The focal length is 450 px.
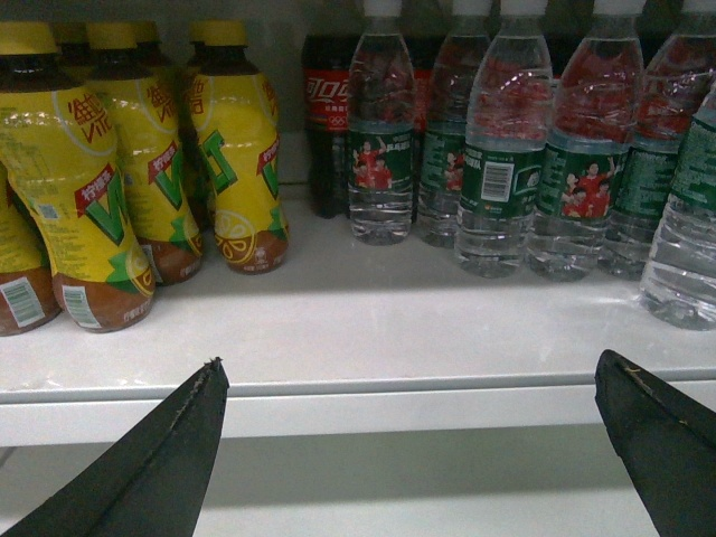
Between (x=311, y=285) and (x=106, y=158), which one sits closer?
(x=106, y=158)

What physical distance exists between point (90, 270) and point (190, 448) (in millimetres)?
280

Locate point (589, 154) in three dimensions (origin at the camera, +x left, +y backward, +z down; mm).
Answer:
(-166, -339, -95)

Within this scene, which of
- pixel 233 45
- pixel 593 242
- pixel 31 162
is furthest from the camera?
pixel 593 242

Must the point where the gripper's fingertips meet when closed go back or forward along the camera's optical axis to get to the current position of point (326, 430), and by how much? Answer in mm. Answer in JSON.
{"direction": "forward", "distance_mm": 196}

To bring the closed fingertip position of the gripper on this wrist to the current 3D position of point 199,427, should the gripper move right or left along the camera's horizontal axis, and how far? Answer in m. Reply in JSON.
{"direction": "left", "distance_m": 0.041}

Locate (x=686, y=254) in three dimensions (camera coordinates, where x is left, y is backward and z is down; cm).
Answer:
(-22.5, -31.8, -1.8)

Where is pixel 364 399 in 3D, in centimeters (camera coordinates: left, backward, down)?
(0.3, -29.0, 7.7)

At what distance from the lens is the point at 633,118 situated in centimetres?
33.3

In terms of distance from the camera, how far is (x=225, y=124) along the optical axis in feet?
1.10

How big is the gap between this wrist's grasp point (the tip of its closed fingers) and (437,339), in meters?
0.24

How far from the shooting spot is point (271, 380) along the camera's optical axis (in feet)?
0.97

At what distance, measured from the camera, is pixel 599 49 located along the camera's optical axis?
1.040 ft

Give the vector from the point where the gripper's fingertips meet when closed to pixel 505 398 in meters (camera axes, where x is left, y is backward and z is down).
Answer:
(-0.081, -0.197, 0.056)

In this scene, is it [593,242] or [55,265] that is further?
[593,242]

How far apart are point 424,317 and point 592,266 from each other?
0.537ft

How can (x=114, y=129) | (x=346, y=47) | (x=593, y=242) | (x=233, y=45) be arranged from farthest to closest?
(x=346, y=47), (x=593, y=242), (x=233, y=45), (x=114, y=129)

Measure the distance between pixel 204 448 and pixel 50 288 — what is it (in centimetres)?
32.7

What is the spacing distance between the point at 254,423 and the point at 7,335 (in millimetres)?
205

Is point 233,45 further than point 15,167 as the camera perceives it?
Yes

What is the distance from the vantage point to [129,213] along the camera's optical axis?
350 millimetres

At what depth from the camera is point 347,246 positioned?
0.46m

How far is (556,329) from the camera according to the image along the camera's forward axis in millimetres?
343

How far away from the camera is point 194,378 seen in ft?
0.29

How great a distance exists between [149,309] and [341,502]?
29.4 cm

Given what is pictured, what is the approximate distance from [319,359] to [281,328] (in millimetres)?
48

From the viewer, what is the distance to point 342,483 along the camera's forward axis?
0.51 m
